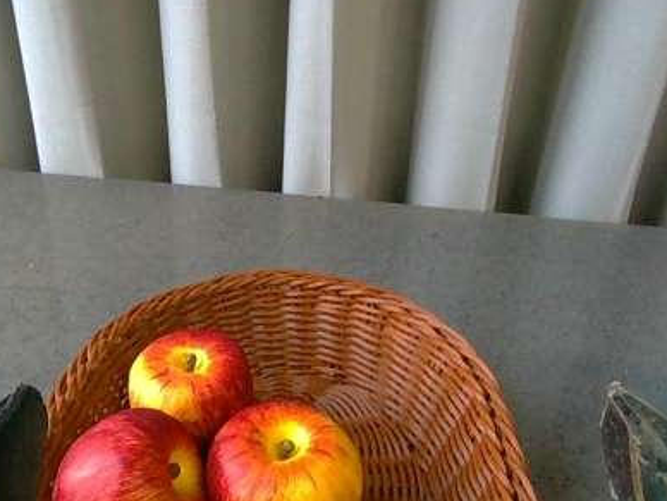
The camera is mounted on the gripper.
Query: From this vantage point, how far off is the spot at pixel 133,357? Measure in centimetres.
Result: Around 40.1 centimetres.
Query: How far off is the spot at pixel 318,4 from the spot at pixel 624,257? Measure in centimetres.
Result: Around 35.1 centimetres.
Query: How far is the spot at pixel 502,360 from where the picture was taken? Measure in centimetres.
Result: Around 50.4 centimetres.
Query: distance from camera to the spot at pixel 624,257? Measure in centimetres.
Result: Around 64.3 centimetres.
